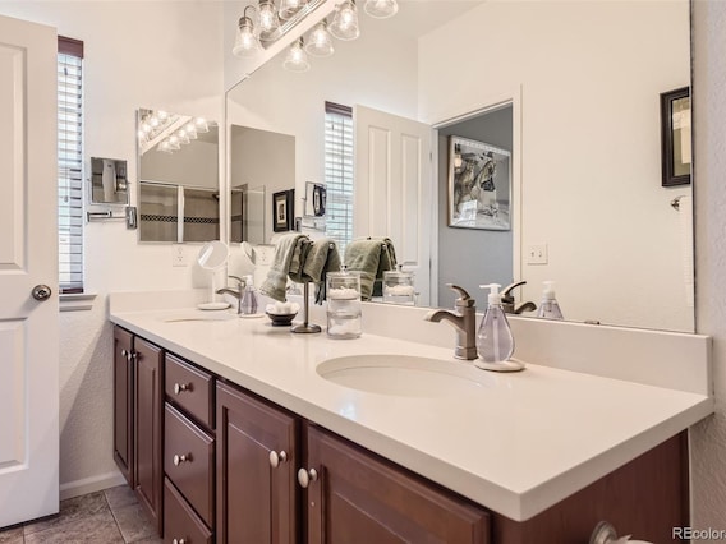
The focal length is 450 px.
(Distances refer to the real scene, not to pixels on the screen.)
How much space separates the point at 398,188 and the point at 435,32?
481mm

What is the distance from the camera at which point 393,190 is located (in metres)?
1.52

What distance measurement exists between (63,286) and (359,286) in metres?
1.39

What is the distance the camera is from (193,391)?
1218 millimetres

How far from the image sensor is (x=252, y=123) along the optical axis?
2.27 metres

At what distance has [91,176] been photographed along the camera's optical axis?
2.00 meters

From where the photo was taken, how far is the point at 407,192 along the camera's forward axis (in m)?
1.47

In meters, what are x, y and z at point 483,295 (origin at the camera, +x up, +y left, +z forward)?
(-0.06, -0.32, 1.22)

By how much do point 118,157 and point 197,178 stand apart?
1.27ft

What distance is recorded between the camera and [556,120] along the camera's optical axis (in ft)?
3.59

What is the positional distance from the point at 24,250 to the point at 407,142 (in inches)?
59.3

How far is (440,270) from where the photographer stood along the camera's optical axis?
4.45ft

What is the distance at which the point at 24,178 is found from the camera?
5.59ft

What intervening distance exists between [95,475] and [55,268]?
99 centimetres

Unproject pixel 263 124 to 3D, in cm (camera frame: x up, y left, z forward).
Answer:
(72, 49, 220)

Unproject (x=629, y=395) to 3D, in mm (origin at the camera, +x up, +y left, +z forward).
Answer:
(-216, -466, 815)

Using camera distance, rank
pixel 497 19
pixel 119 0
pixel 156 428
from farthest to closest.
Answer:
pixel 119 0
pixel 156 428
pixel 497 19

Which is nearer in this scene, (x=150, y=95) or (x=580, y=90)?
(x=580, y=90)

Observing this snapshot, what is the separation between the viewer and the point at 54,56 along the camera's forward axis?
1.75 meters

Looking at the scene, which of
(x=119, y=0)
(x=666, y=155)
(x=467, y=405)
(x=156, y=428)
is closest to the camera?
(x=467, y=405)

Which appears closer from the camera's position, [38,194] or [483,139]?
[483,139]

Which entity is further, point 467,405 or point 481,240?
point 481,240

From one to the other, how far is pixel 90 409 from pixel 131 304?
1.68ft
